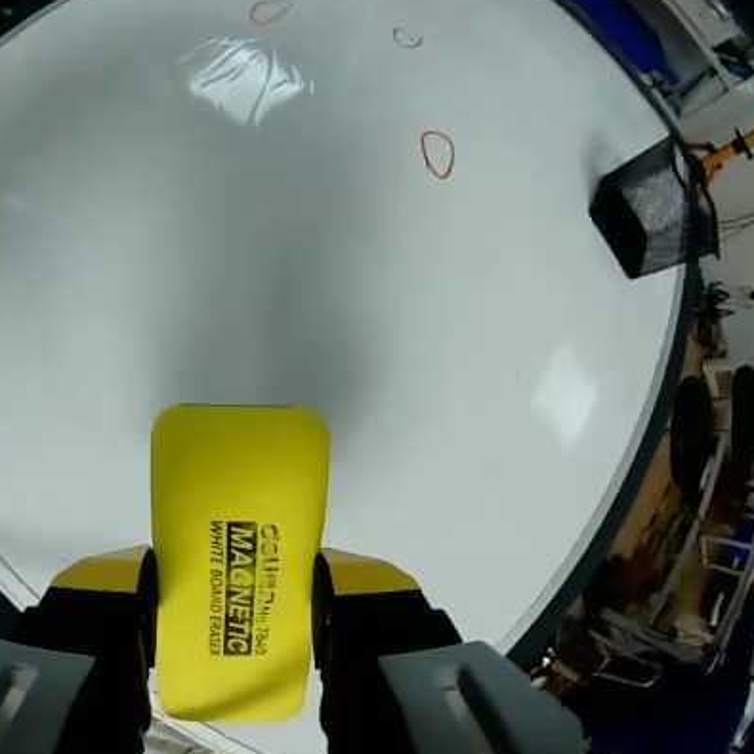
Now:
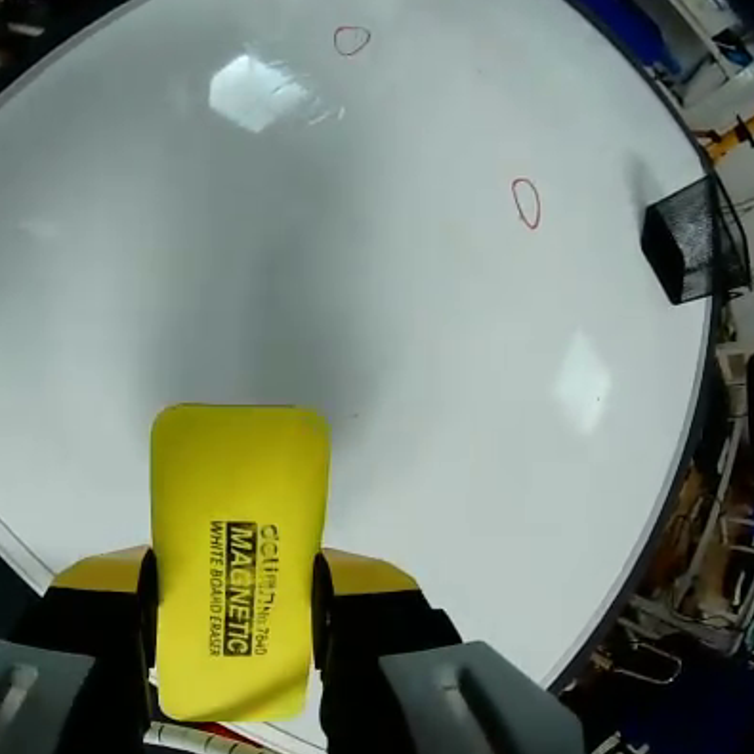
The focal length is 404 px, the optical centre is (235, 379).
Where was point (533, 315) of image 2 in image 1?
[433, 264]
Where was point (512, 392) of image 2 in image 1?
[400, 340]
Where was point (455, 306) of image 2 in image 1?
[332, 247]
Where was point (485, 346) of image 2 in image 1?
[367, 289]
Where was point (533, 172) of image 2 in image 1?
[451, 129]
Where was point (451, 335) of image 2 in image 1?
[324, 275]
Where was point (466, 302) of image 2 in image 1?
[346, 245]
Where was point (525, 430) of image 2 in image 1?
[418, 383]
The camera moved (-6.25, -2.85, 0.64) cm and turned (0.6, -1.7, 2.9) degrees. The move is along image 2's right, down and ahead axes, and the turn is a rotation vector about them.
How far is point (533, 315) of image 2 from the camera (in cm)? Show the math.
Same point in image 1: (433, 264)
Lens distortion: too large to triangulate
Estimated depth ≈ 18.3 cm
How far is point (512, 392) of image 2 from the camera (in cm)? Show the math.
Same point in image 1: (400, 340)
Lens distortion: too large to triangulate
Estimated depth ≈ 18.0 cm
